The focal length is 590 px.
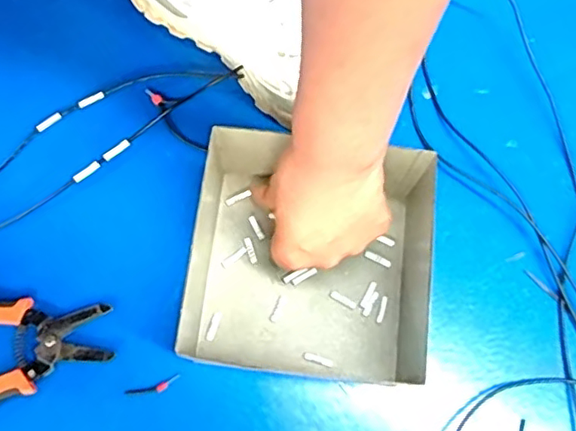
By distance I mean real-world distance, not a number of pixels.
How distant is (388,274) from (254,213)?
0.381ft

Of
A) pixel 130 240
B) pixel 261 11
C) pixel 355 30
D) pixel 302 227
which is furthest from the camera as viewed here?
pixel 130 240

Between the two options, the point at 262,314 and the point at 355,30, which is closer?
the point at 355,30

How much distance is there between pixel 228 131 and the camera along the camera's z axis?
401 millimetres

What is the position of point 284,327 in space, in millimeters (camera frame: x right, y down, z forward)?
(-3, 85, 445)

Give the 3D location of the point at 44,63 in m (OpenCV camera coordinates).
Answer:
(-0.211, -0.132, 0.508)

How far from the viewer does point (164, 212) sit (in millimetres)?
470

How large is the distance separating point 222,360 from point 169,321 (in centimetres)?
5.1

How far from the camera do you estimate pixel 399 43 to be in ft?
0.856

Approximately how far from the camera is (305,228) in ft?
1.234

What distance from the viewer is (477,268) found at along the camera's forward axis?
1.522 feet

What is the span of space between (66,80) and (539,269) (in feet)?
1.365

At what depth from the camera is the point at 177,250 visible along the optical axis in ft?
1.516

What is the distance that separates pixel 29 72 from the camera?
50.5cm

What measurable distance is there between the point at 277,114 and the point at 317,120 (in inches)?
6.80

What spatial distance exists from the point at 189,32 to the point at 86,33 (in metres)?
0.098

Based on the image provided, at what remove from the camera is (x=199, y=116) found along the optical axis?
1.615ft

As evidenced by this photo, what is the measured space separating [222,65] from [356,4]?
0.895 feet

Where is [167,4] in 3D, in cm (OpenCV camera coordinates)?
(-9.7, -17.0, 47.4)

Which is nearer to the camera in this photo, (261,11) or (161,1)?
(261,11)

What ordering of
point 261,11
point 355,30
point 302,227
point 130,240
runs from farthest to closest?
point 130,240, point 261,11, point 302,227, point 355,30

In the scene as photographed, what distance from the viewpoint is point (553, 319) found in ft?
1.472

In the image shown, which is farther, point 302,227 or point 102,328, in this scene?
point 102,328
